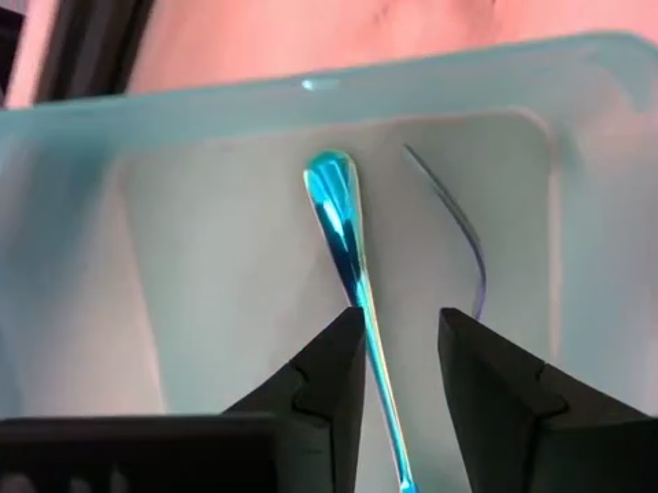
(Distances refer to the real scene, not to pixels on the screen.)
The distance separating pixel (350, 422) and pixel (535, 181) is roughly 121 millimetres.
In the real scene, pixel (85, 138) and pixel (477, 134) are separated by 146 millimetres, point to point.
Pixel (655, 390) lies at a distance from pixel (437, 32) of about 162 millimetres.
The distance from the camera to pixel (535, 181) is 157 millimetres.
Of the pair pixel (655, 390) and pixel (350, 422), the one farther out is pixel (655, 390).
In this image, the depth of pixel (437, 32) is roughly 155 millimetres.
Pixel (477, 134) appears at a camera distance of 157 millimetres.
